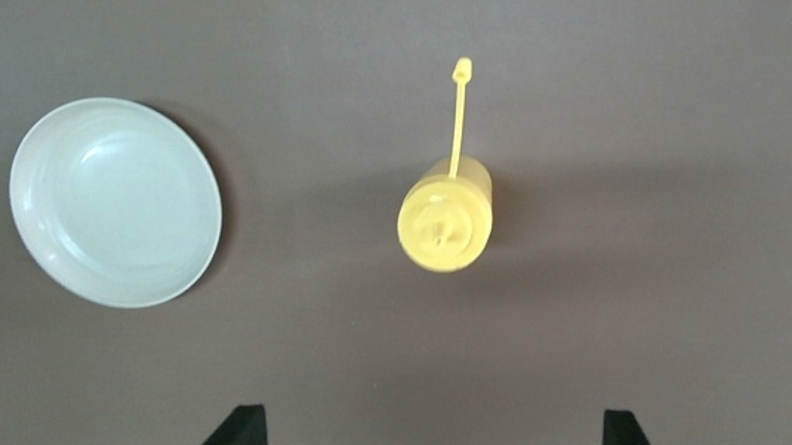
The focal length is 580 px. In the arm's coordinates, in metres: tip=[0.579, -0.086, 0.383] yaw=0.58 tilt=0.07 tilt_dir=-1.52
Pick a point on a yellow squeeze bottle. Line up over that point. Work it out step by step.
Yellow squeeze bottle: pixel (446, 219)
Spot straight below the gripper: (469, 247)
Gap right in the picture ~ -0.014 m
Gap up in the picture ~ 0.019 m
Picture right, in the arm's axes = (cos(yaw), sin(yaw)) = (cos(0.58), sin(0.58)) = (0.836, 0.548)
Picture up, in the arm's axes = (-sin(yaw), cos(yaw)) = (-0.548, 0.836)
Move = gap right * picture right + gap up * picture up = -0.014 * (0.836, 0.548) + 0.019 * (-0.548, 0.836) = (-0.022, 0.008) m
Goal = tip + move = (0.579, -0.086) + (-0.022, 0.008) = (0.557, -0.078) m
Length of the move = sqrt((-0.022)**2 + 0.008**2) = 0.023 m
Already lined up (within 0.02 m)? 0.023 >= 0.02, so no
